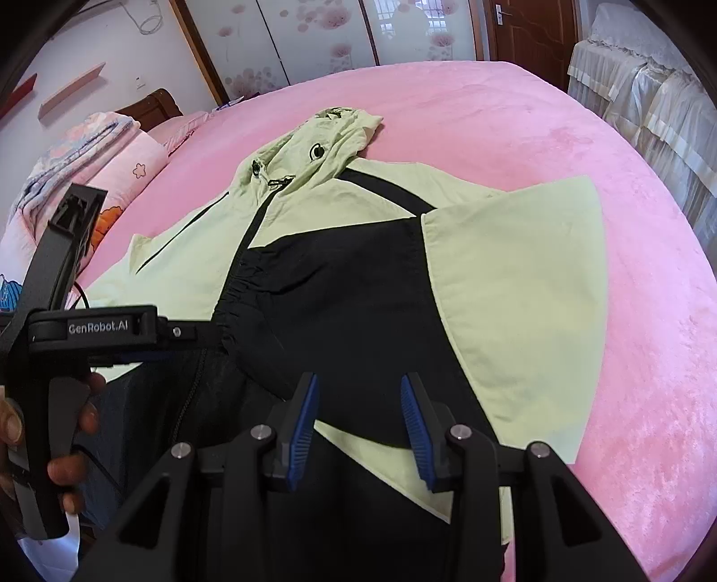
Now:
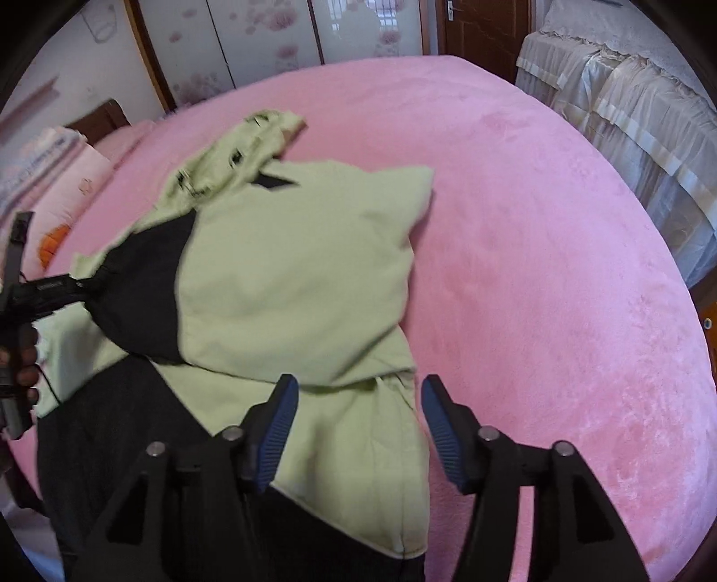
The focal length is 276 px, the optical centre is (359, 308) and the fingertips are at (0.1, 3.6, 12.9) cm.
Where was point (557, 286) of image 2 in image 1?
[628, 303]
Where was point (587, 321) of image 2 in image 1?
[648, 336]
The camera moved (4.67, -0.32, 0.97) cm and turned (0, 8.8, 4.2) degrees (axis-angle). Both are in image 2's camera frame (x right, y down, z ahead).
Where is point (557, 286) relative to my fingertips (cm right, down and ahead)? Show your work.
Match in image 1: (628, 303)
Lens distortion: too large to triangulate
Depth by eye ≈ 17.4 cm
Right of the camera ≈ 15.5 cm
Down from the camera ≈ -1.7 cm
From the fingertips = (right, down, depth) - fingertips = (15.5, -1.7, 17.4) - (0.1, 3.6, 12.9) = (15.4, -5.3, 4.5) cm
Between the fingers? no
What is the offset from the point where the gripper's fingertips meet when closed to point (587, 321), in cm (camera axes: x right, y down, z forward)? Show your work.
Match in image 1: (648, 336)
Lens distortion: too large to triangulate
Depth by eye ≈ 15.5 cm
Right of the camera ≈ 17.2 cm
Down from the camera ≈ 1.0 cm
From the fingertips = (right, down, depth) - fingertips = (17.2, 1.0, 15.5) - (0.1, 3.6, 12.9) = (17.1, -2.6, 2.6) cm
Between the fingers? no
